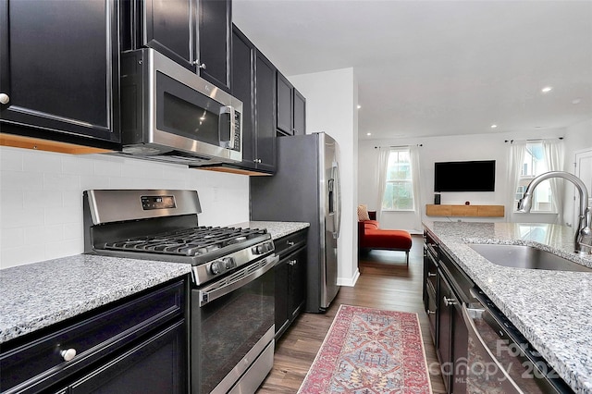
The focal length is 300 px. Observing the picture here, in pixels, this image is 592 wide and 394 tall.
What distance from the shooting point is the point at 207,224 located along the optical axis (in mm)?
2393

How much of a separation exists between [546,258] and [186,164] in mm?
2206

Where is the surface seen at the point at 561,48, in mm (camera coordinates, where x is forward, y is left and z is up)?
(3148, -2763, 1543)

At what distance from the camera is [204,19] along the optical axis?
1.70 metres

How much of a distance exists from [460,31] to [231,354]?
3.21 metres

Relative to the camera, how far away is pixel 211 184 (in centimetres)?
246

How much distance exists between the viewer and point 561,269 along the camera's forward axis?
1.47m

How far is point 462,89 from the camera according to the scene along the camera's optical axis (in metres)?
4.38

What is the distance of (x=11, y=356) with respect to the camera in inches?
27.0

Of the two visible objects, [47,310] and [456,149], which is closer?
[47,310]

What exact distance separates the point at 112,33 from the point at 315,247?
7.31 ft

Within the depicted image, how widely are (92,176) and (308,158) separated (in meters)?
1.79

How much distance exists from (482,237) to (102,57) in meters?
2.20

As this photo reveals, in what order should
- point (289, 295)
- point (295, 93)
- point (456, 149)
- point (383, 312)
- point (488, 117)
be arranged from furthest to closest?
point (456, 149) → point (488, 117) → point (295, 93) → point (383, 312) → point (289, 295)

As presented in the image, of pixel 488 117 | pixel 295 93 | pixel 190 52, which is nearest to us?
pixel 190 52

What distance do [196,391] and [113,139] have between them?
1.11m

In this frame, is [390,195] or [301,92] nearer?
[301,92]

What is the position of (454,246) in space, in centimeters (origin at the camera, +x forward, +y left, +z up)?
(164, -86, -27)

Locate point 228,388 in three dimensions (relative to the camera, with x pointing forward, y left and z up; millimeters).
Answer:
(1481, 332, -938)

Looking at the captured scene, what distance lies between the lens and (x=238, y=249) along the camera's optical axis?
1.60 meters

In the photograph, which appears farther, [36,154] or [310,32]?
[310,32]

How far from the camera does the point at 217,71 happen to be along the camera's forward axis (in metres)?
1.82

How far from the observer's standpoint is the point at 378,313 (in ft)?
9.44
